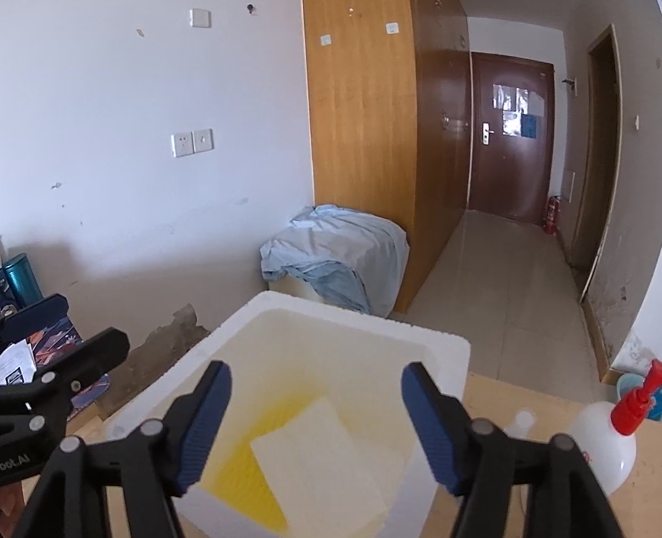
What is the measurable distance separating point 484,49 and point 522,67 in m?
0.498

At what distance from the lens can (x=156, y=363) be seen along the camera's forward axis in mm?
1018

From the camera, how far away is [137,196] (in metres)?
0.846

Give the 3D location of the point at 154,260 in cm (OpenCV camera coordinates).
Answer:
(-62.3, -3.5, 95.7)

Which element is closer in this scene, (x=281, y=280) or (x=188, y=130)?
(x=188, y=130)

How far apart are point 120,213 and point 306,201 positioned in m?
1.033

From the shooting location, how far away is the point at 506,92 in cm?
271.0

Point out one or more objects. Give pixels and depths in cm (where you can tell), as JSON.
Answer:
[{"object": "small clear bottle", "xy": [523, 421]}, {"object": "white foam box", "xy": [440, 346], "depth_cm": 19.1}, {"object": "white soft sheet", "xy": [320, 466]}, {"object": "yellow cloth", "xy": [245, 476], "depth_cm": 20.3}, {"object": "blue-draped bin", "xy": [335, 261], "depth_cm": 121.7}]

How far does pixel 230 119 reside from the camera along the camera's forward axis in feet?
3.588

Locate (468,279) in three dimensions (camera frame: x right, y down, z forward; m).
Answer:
(0.998, 0.062, 2.064)

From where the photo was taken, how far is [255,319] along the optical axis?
230 mm

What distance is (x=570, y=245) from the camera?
2.232 m

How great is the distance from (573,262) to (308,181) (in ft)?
7.998

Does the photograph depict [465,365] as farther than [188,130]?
No

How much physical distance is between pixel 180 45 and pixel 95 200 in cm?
63.2

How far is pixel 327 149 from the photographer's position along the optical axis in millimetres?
1554

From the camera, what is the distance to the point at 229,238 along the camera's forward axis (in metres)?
1.254

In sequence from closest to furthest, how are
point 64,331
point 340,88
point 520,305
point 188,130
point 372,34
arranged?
1. point 64,331
2. point 188,130
3. point 372,34
4. point 340,88
5. point 520,305
